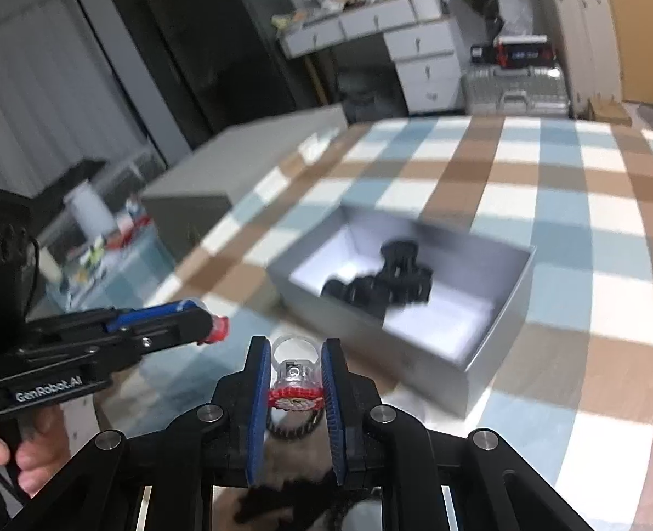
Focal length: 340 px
The distance between the lens and pixel <93, 261> is 86.1 centimetres.
Pixel <357, 327> and pixel <176, 404> are 18.6 centimetres apart.
In this photo, of pixel <176, 404> and pixel <198, 69>, the one closer to the camera is pixel <176, 404>.
The z-distance from the camera to pixel <357, 327> is 21.1 centimetres.
In this image, the depth of pixel <231, 160> is roughly 63.1 centimetres.
Relative to the camera, pixel <382, 54> sits at a depth of 180.8 centimetres.
In this image, the depth of pixel <313, 78> is roughly 188.3 centimetres.
